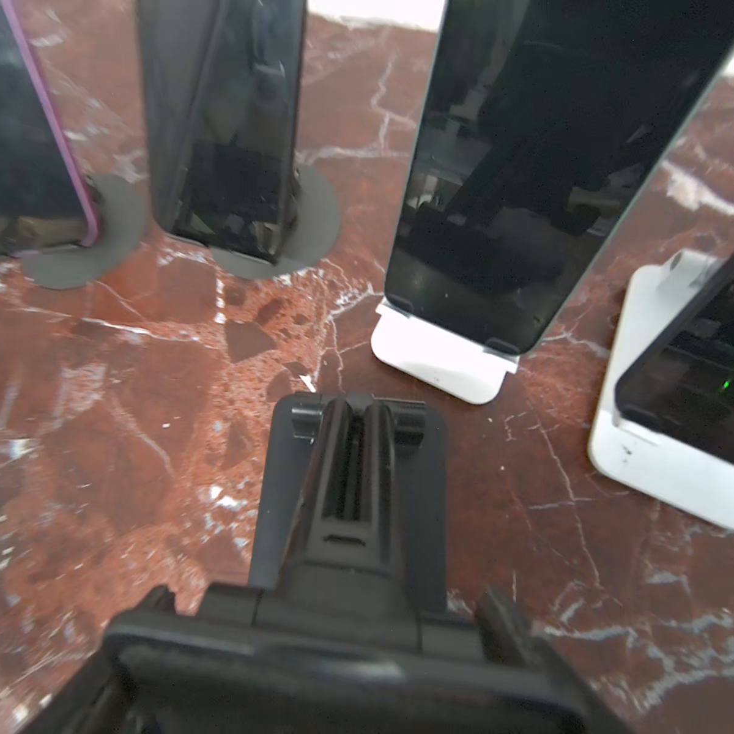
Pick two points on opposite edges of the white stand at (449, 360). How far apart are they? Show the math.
Actual span ≈ 6.6 cm
Edges: (374, 328), (501, 383)
Span in pixels = √((501 − 374)² + (383 − 328)²) = 138 px
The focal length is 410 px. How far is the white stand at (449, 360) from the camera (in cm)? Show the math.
Distance from the camera = focal length × actual span ÷ span in pixels = 410 × 6.6 ÷ 138 = 19.6 cm
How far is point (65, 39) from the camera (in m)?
0.345
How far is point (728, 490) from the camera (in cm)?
17.2
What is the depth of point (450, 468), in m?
0.194
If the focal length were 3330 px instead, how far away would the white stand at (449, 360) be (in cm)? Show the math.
Distance from the camera = focal length × actual span ÷ span in pixels = 3330 × 6.6 ÷ 138 = 159.3 cm
